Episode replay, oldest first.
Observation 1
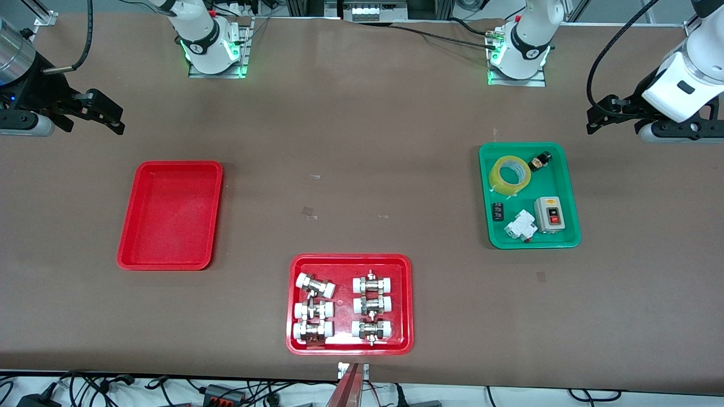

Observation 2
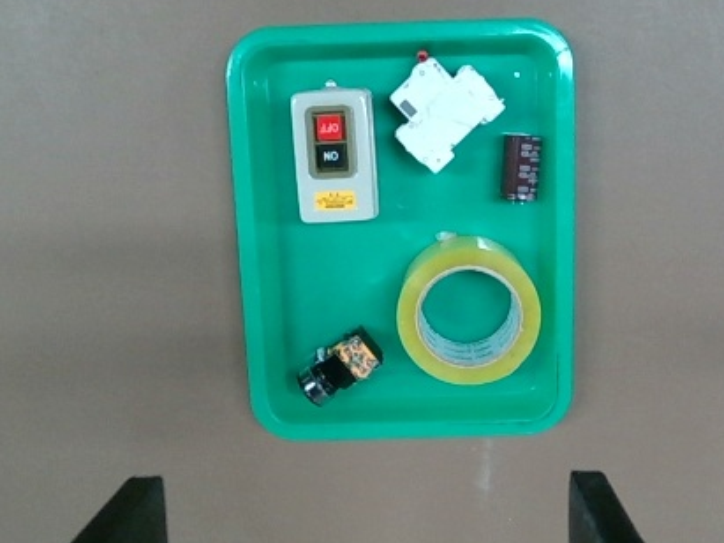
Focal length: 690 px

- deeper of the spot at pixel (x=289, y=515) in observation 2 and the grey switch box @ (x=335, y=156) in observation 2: The spot at pixel (x=289, y=515) in observation 2
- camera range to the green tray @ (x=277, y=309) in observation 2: 57.5 cm
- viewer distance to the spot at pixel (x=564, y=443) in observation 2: 59.4 cm
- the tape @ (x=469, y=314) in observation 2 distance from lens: 57.2 cm
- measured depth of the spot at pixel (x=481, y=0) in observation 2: 51.2 cm
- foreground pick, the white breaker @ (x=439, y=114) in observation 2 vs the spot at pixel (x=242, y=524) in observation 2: The white breaker @ (x=439, y=114) in observation 2
